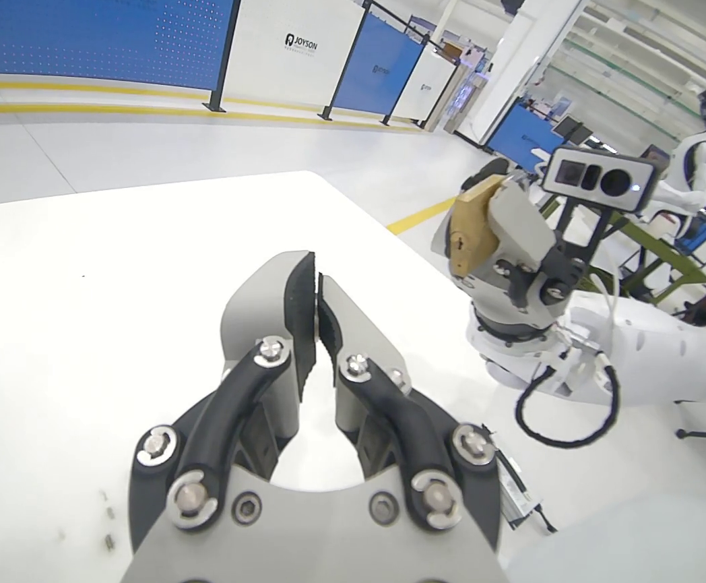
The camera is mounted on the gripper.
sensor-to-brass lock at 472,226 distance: 0.17 m
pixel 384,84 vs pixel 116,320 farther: pixel 384,84
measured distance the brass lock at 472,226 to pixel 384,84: 4.53 m
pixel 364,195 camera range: 2.41 m
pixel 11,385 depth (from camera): 0.23 m
